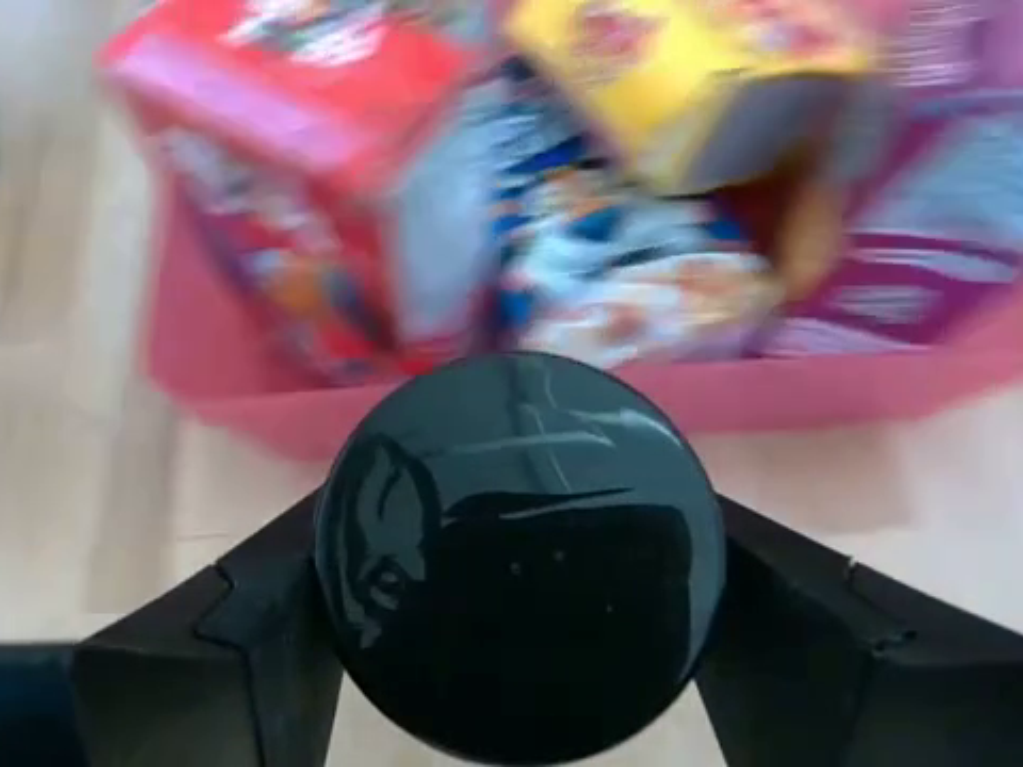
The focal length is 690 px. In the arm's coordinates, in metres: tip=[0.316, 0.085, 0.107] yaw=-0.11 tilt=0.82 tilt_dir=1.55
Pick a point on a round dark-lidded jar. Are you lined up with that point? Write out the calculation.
Round dark-lidded jar: at (518, 559)
Where the gripper would land if it went straight down: (502, 505)
Gap right in the picture ≈ 0.001 m
Gap up in the picture ≈ -0.015 m
Picture right, in the arm's axes = (cos(yaw), sin(yaw)) = (cos(-0.11), sin(-0.11)) = (0.994, -0.110)
Picture up, in the arm's axes = (-sin(yaw), cos(yaw)) = (0.110, 0.994)
Move = gap right * picture right + gap up * picture up = 0.001 * (0.994, -0.110) + (-0.015) * (0.110, 0.994) = (-0.001, -0.015) m
New position = tip + move = (0.316, 0.085) + (-0.001, -0.015) = (0.315, 0.070) m
Length of the move = sqrt((-0.001)^2 + (-0.015)^2) = 0.015 m
Lined up (within 0.02 m)? 0.015 < 0.02, so yes
